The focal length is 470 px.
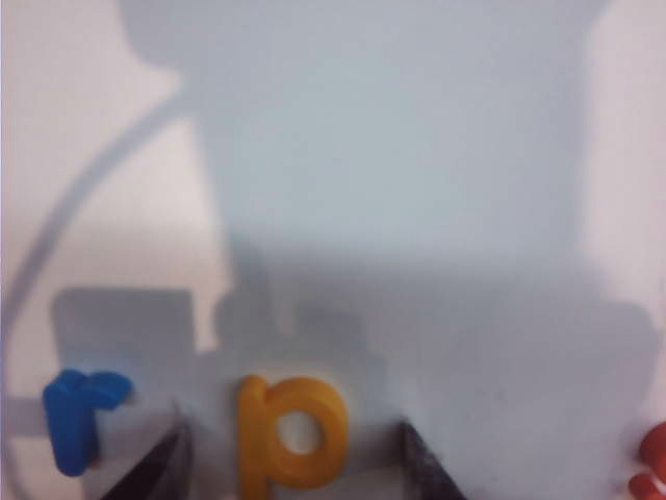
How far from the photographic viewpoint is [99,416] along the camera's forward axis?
0.105m

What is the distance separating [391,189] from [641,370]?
0.063 m

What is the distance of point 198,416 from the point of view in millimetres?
104

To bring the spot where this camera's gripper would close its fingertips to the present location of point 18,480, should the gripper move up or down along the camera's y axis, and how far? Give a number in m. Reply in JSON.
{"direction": "down", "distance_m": 0.018}

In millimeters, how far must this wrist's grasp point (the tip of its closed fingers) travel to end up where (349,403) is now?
13

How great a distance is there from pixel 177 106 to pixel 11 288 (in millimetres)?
52

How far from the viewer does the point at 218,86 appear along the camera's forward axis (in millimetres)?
83

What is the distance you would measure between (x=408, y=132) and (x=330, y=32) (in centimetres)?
2.1

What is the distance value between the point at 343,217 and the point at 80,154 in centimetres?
5.0

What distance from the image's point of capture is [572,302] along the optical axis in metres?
0.092

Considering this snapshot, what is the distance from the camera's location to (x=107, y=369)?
10.2cm

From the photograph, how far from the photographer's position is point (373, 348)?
0.318ft

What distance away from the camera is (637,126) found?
0.082 m

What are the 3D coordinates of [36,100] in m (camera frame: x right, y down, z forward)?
(-0.054, -0.027, 0.086)

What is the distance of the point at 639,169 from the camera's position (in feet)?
0.275

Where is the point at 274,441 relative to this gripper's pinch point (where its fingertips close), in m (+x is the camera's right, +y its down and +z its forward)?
(-0.005, 0.004, 0.005)

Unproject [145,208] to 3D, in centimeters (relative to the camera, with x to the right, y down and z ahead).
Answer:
(-3.7, -0.8, 9.1)

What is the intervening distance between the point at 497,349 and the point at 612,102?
0.050 m

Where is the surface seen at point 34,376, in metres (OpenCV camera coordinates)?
(-0.066, 0.028, 0.103)

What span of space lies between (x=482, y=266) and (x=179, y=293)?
0.197 feet

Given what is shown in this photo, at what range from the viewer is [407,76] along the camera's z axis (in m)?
0.081

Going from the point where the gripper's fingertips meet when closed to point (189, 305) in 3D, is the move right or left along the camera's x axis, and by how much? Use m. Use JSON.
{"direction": "left", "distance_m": 0.021}
